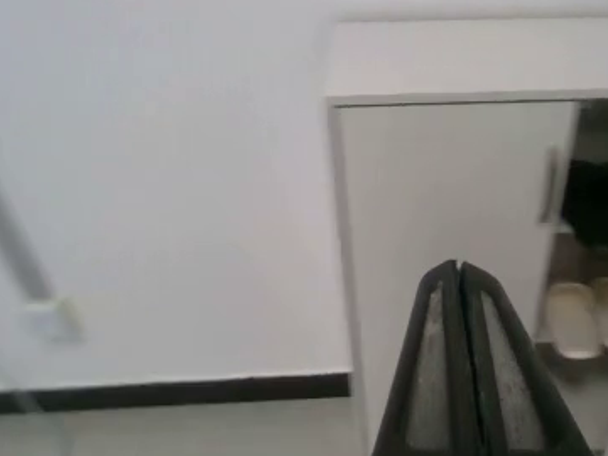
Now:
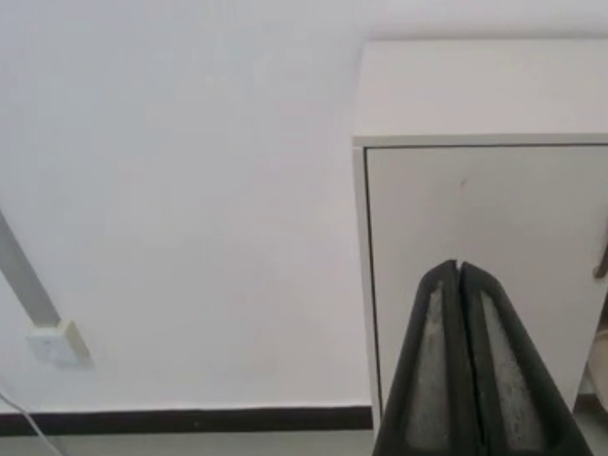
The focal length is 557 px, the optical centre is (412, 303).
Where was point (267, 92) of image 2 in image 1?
[246, 71]
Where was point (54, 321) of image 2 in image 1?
[46, 297]
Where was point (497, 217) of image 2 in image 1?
[452, 167]
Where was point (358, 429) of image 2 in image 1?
[337, 397]
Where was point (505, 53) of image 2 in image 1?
[458, 31]
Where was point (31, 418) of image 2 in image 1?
[24, 395]
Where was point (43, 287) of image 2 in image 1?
[36, 264]
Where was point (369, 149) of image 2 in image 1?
[340, 108]
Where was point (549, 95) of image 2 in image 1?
[494, 63]
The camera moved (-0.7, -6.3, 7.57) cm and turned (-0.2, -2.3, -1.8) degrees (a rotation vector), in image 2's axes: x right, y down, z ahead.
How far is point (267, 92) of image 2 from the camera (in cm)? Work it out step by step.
Same point in image 1: (246, 71)
Lens distortion: small
Without the rotation = (246, 71) rotated by (0.2, 2.3, 1.8) degrees = (277, 67)
Disparity in y = 67 - 92 = -25 px
Pixels from centre = 67 - 303 = -236 px
Depth = (focal length * move down - pixels from centre * move ahead) / disparity = (557 * (-6.3) - (-236) * 7.57) / (-25) = (-3509.1 - (-1786.52)) / (-25) = -1722.58 / (-25) = 68.9 cm
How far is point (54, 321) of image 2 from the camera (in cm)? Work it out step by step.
Same point in image 1: (46, 297)
Lens distortion: small
Without the rotation = (46, 297) rotated by (0.2, 2.3, 1.8) degrees = (78, 284)
Disparity in y = 284 - 321 = -37 px
Pixels from centre = 284 - 303 = -19 px
Depth = (focal length * move down - pixels from centre * move ahead) / disparity = (557 * (-6.3) - (-19) * 7.57) / (-37) = (-3509.1 - (-143.83)) / (-37) = -3365.27 / (-37) = 91.0 cm
